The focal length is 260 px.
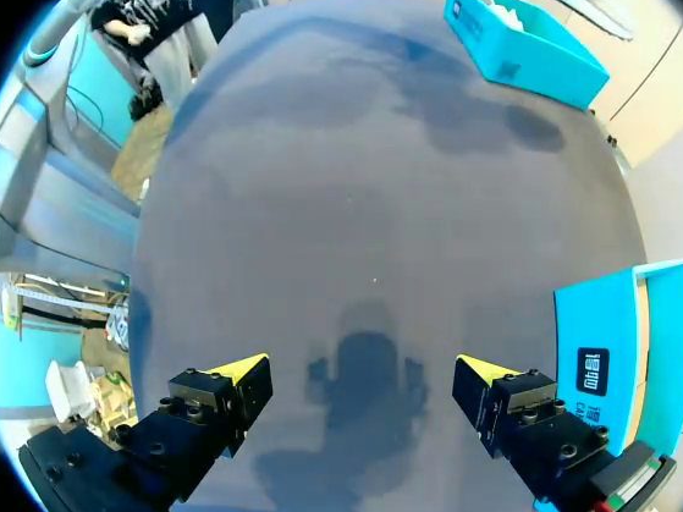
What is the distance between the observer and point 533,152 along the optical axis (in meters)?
0.31

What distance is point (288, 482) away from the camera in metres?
0.23

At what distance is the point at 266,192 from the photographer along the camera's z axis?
33.0 cm

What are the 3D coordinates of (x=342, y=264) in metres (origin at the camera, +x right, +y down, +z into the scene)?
(0.001, 0.010, 0.294)

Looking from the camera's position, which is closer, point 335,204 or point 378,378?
point 378,378

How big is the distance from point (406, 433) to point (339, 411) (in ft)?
0.27

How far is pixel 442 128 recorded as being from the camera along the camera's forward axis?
331mm

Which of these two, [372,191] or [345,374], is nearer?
[345,374]

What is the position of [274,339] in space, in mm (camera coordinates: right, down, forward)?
(-79, 95, 280)

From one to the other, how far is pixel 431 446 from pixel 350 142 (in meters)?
0.41

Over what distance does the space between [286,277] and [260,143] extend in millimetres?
215

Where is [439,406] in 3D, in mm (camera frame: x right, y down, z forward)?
(108, 171, 240)

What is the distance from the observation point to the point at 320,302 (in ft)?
0.94

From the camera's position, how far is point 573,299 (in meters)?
0.24

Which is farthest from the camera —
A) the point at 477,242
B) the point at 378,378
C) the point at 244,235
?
the point at 244,235

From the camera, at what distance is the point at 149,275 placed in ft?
1.05

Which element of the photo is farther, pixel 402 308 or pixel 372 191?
pixel 372 191

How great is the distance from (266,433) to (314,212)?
283 mm

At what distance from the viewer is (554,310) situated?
0.814 ft

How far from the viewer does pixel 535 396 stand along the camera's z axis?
0.189ft

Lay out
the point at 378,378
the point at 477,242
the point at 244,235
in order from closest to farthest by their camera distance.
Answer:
the point at 378,378 < the point at 477,242 < the point at 244,235

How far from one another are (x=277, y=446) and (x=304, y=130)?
43.4 cm

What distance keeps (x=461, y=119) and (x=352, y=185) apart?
215 mm
